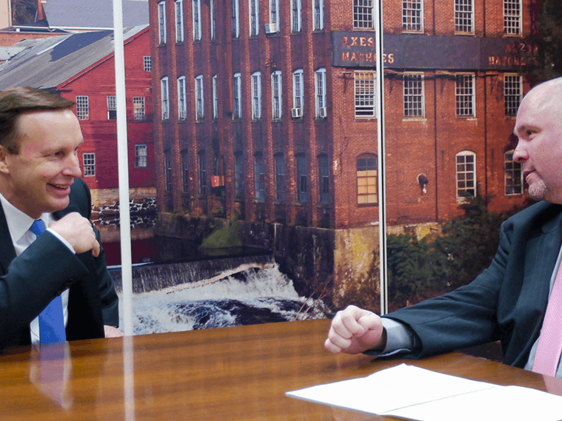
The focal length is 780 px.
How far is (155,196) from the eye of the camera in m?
4.07

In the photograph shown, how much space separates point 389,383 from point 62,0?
3221 mm

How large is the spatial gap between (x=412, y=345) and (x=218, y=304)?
2755mm

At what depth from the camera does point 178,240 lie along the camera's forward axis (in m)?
4.12

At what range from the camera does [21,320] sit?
166cm

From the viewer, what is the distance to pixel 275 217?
4.31m

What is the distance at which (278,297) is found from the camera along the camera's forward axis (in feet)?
14.1

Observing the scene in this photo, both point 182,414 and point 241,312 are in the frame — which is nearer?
point 182,414

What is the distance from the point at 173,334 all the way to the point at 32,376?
44 centimetres

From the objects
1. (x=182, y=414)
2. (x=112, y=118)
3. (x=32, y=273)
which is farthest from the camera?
(x=112, y=118)

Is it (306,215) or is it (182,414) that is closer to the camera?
(182,414)

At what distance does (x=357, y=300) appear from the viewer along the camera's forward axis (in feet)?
14.4

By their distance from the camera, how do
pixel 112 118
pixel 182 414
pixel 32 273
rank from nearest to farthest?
pixel 182 414
pixel 32 273
pixel 112 118

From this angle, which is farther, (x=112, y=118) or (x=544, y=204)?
(x=112, y=118)

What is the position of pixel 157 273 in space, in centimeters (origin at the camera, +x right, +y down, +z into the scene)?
(-63, 32, 405)

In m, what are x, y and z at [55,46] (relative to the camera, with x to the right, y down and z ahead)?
(-1.10, -0.81, 3.94)

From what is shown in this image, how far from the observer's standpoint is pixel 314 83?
14.2 feet

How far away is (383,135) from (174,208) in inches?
48.4

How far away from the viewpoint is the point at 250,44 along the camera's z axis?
4187 millimetres

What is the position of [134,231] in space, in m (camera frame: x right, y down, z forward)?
(-0.74, 0.10, 4.00)

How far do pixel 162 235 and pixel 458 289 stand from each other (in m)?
2.56

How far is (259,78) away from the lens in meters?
4.22

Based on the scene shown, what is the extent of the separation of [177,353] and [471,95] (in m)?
3.44
